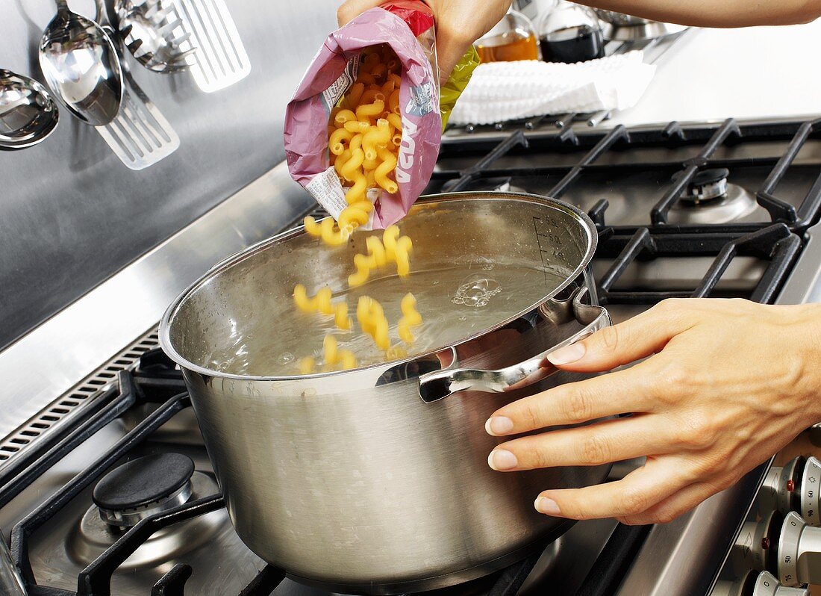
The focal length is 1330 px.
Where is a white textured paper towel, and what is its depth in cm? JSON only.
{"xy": [551, 89], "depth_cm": 125.8}
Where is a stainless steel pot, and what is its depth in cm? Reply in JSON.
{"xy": [390, 419], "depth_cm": 66.8}
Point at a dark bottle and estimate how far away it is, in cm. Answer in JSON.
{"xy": [573, 44], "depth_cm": 140.1}
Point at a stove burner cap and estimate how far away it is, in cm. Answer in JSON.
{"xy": [144, 488], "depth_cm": 82.9}
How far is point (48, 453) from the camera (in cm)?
86.7
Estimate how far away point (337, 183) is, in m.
0.848
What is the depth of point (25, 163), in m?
0.964
